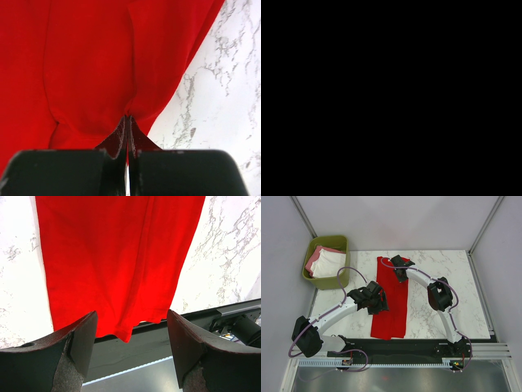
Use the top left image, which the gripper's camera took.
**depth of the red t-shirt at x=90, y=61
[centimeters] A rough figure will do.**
Approximately 14 centimeters.

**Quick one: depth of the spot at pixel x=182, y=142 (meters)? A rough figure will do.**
Approximately 0.21 meters.

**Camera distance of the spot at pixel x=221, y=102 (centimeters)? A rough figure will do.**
Approximately 20 centimeters.

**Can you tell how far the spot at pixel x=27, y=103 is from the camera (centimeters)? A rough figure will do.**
Approximately 15 centimeters.

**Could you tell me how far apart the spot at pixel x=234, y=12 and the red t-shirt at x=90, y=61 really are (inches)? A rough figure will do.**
Approximately 6 inches.

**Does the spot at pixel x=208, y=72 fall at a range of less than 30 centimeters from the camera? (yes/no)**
Yes.

